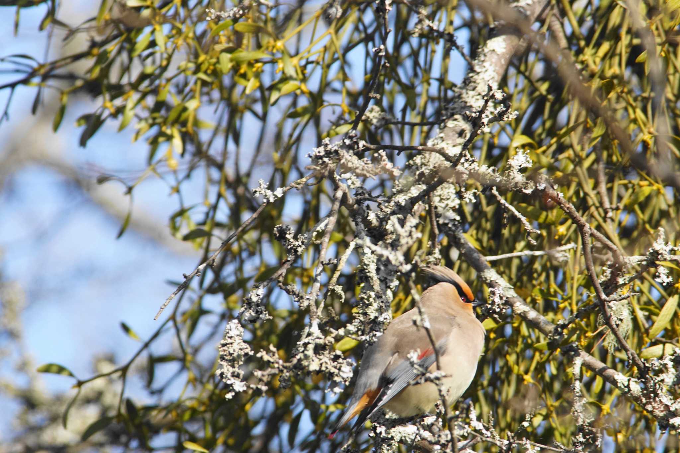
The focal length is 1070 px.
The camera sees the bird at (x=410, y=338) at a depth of 95.8 cm.
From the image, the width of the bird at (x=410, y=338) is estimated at 8.7 cm.
